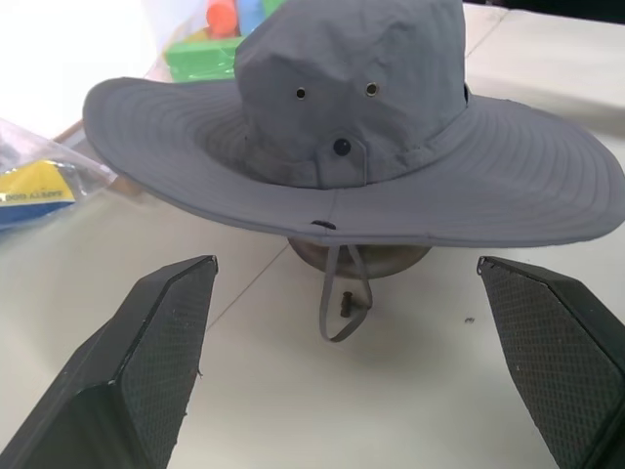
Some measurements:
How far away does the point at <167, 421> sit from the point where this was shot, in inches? The point at <167, 421> appears at a camera distance of 2.8 inches.
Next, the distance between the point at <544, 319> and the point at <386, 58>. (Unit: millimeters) Between the point at <544, 319> and the point at <386, 58>, the distance is 173 millimeters.
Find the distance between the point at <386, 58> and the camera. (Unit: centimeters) Seen from the camera, the point at <386, 58> lies at a depth of 20.7 centimeters.
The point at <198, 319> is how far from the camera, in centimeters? From the lens, the point at <198, 319> is about 8.9 centimeters away.
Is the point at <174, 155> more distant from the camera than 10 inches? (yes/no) No.
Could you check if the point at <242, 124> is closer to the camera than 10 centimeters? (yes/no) No.
